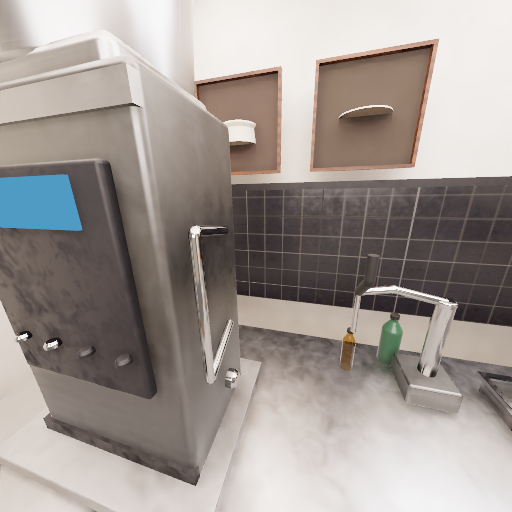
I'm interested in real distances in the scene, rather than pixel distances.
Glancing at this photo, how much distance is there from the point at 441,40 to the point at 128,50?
1.401m

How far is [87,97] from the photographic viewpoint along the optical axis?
0.270m

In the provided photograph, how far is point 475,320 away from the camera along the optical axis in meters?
1.107

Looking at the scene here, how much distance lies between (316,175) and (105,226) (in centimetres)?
118.8

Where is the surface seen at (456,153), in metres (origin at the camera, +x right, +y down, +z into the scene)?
(1.013, -0.518, 1.044)

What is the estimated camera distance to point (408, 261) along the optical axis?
1.110 m

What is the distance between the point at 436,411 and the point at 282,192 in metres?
1.094

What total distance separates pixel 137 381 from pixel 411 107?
1.412 meters

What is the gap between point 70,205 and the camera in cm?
30.5

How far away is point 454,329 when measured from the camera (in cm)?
128.8

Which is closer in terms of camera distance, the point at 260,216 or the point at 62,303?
the point at 62,303

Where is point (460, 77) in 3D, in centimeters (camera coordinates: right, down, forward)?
(95.2, -83.1, 96.3)

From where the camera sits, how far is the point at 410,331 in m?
1.363

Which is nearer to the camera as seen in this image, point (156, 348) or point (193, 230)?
point (193, 230)

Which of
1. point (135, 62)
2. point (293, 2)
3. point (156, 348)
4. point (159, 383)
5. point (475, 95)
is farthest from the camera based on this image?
point (293, 2)

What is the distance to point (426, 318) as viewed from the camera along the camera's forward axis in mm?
1313

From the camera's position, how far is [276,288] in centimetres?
136.4

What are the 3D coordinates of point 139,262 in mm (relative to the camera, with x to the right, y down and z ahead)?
(-191, 11, 339)

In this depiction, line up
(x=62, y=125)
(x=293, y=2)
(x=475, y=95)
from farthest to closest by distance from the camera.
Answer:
(x=293, y=2), (x=475, y=95), (x=62, y=125)

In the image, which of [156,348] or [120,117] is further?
[156,348]

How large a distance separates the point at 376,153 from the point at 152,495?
4.742 feet

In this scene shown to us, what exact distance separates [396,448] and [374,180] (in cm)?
109.0

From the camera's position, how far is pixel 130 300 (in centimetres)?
34.5
